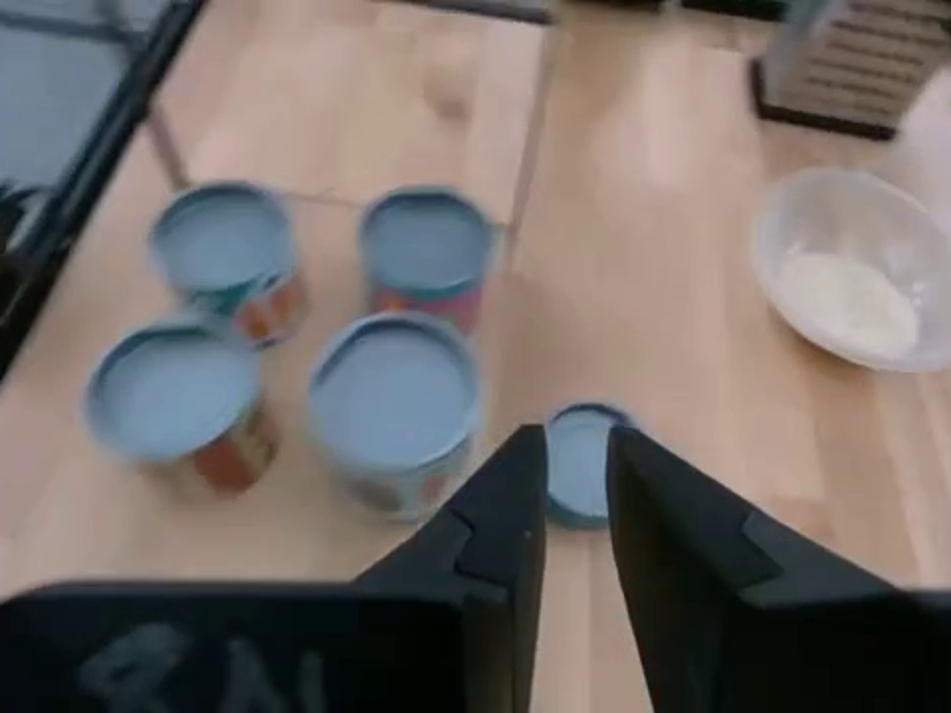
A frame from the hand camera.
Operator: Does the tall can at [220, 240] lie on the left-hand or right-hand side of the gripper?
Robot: Left
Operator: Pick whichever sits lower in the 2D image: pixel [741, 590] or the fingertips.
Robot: Pixel [741, 590]
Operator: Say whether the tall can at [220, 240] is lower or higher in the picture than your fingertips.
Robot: Higher
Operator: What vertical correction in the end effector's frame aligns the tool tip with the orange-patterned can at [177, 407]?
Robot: Down 51 millimeters
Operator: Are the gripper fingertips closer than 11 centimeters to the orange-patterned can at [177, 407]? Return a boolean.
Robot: False
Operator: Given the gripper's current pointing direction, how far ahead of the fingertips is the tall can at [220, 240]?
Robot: 201 millimeters
